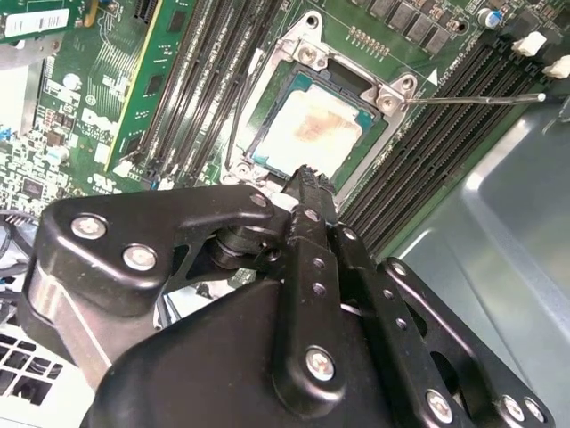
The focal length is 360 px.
Looking at this photo, what's the depth of the surface at (435, 289)?
=> The surface at (435, 289) sits about 19.0 centimetres away.
Please give distance of the surface at (141, 91) from the surface at (547, 322).
=> My estimate is 18.9 centimetres.
Tell me how far it is between the surface at (365, 386) and the surface at (401, 413).
=> The distance is about 0.8 centimetres.
